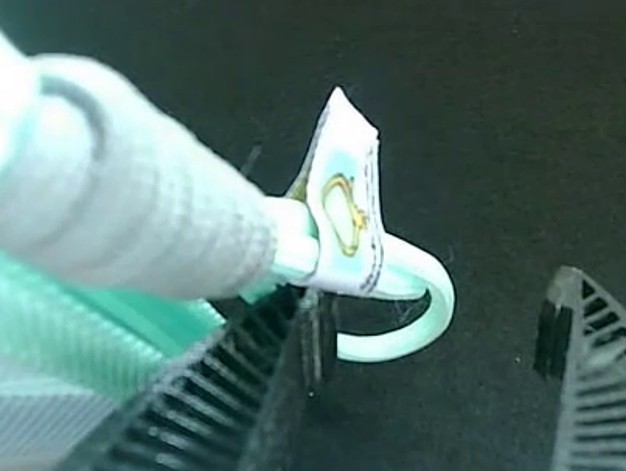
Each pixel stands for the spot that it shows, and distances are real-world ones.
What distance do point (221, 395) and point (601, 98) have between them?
207mm

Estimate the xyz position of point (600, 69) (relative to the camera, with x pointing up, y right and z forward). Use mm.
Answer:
(65, 112, 262)

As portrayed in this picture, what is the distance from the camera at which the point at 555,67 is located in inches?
10.42

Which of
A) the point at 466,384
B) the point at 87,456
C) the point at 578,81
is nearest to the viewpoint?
the point at 87,456

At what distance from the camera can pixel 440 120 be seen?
25.4cm

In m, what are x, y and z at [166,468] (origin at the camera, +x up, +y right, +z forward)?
(-0.029, -0.018, 0.091)

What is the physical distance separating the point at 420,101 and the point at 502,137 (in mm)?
35

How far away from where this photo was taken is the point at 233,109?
26.5 cm

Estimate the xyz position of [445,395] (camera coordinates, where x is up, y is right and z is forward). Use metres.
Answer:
(-0.044, 0.037, 0.195)

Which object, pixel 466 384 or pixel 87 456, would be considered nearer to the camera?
pixel 87 456

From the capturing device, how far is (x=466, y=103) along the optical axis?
10.14 inches

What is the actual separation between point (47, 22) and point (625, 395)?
0.282 meters

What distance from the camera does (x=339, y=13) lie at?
294mm

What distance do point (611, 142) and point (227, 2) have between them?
17.1 centimetres

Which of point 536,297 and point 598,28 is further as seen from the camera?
point 598,28

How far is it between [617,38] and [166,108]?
18.1 centimetres

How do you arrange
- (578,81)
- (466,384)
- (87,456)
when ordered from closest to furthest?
(87,456)
(466,384)
(578,81)

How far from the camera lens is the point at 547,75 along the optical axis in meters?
0.263

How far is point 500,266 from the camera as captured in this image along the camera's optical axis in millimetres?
216

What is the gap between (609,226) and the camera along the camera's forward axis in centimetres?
22.1

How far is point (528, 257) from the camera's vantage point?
21.7 cm

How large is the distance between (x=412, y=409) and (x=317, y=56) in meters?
0.149

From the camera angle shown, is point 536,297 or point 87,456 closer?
point 87,456
